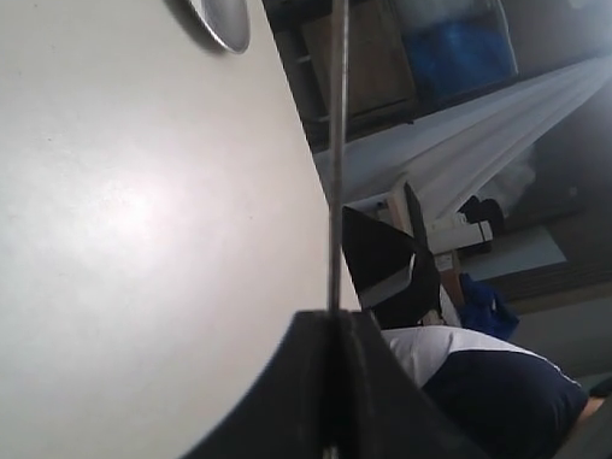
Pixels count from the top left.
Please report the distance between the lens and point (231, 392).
17.3 in

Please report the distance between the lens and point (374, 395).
3.4 in

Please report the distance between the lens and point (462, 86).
134.6 in

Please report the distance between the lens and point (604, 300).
130.9 in

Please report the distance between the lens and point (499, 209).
134.0 in

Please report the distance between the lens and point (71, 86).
13.7 in

